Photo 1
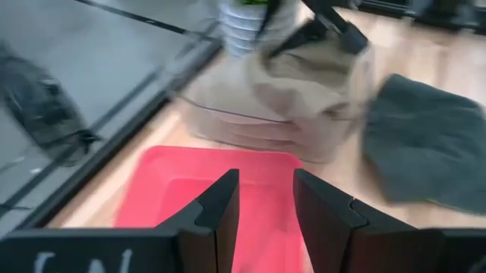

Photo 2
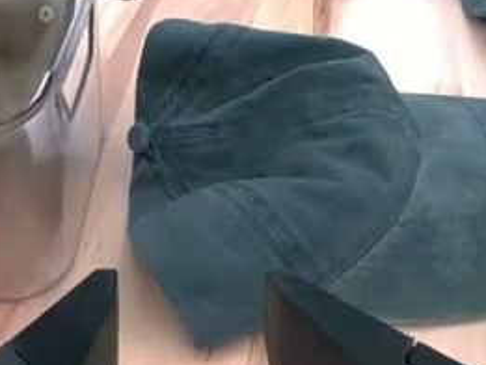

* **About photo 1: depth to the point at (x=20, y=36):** 2.29 meters
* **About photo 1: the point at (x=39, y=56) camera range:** 2.11 meters
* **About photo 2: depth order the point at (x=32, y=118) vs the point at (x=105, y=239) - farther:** The point at (x=105, y=239)
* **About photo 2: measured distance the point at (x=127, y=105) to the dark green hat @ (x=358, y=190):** 0.17 meters
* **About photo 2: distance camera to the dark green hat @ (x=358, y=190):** 0.27 meters
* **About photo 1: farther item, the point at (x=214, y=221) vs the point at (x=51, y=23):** The point at (x=51, y=23)
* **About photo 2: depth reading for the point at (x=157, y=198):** 0.31 meters
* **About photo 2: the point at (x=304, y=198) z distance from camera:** 0.27 meters
